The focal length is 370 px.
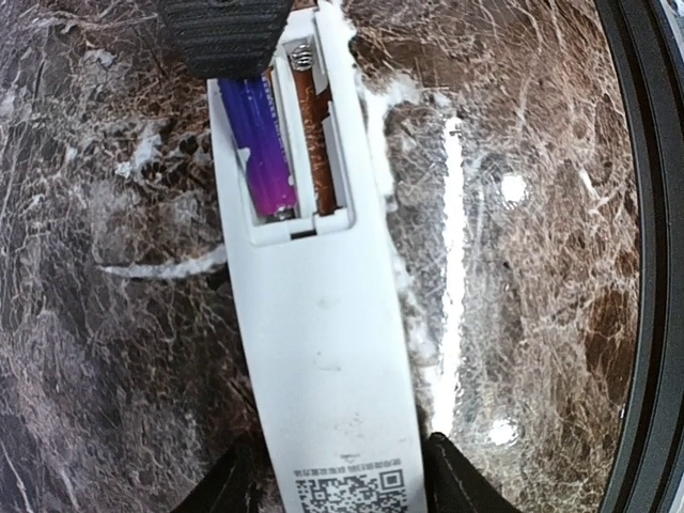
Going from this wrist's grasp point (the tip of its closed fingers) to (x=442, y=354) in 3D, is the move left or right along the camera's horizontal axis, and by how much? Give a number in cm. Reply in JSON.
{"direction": "right", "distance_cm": 2.8}

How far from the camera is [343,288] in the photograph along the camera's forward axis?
7.6 cm

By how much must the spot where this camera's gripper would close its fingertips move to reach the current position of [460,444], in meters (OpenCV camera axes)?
(0.036, 0.002, 0.004)

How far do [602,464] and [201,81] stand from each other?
0.194 metres

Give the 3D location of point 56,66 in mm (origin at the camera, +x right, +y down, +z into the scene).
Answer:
(-106, -73, 99)

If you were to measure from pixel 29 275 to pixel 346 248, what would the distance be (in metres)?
0.109

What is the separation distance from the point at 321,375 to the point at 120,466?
0.274ft

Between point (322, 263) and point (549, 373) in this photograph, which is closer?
point (322, 263)

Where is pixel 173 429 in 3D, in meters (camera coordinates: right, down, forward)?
(-0.048, 0.051, 0.095)

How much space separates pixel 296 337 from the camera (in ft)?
0.248

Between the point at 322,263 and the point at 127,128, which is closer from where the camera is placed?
the point at 322,263

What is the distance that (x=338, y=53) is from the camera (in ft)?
0.264

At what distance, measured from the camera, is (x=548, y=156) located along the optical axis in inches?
3.94

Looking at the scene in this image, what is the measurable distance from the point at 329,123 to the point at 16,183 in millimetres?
116

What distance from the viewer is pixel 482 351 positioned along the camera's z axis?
9.7 cm

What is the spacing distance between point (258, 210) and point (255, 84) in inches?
1.07

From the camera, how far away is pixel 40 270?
0.316 ft

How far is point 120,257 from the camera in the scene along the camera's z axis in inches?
3.82

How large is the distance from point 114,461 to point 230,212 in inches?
3.70

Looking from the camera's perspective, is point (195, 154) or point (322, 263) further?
point (195, 154)

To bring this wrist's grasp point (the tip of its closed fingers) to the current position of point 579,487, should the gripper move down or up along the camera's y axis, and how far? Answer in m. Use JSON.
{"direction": "down", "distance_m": 0.031}

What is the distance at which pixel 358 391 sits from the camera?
0.246 feet

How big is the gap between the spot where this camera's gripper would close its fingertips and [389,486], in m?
0.021

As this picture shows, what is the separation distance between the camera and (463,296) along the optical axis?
0.322 feet

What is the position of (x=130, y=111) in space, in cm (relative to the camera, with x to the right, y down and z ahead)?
(-6.5, -4.7, 9.9)
